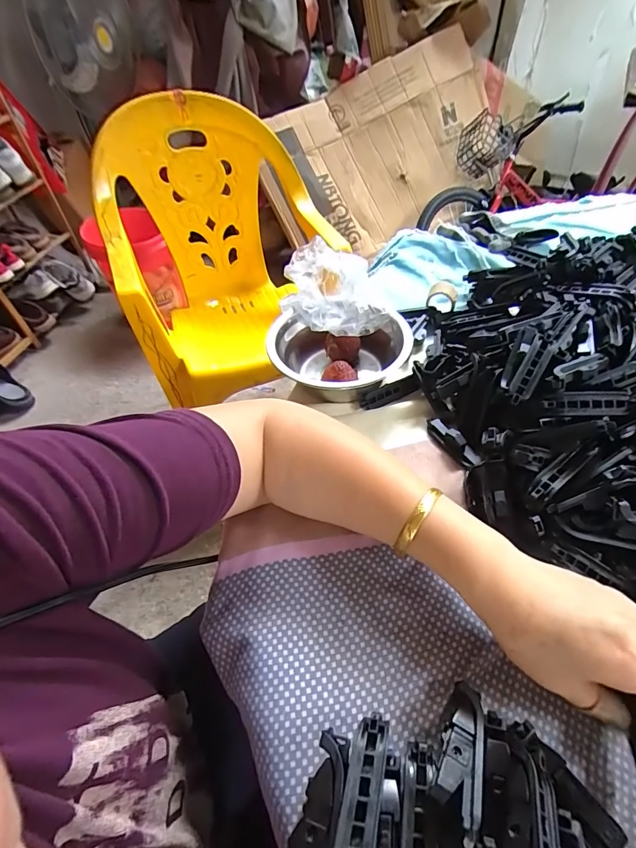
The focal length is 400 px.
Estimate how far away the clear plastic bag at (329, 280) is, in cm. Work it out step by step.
Edges: (280, 307), (389, 308)
Physical size ≈ 10.7 cm
Size in the image = √((389 - 280)² + (308 - 307)²) = 109 px
Distance = focal length · physical size / size in the image = 400 · 10.7 / 109 = 39.3 cm
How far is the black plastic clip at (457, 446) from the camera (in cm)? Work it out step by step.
Edges: (429, 419), (477, 466)
Physical size ≈ 6.0 cm
Size in the image = √((477 - 429)² + (466 - 419)²) = 67 px
Distance = focal length · physical size / size in the image = 400 · 6.0 / 67 = 35.8 cm
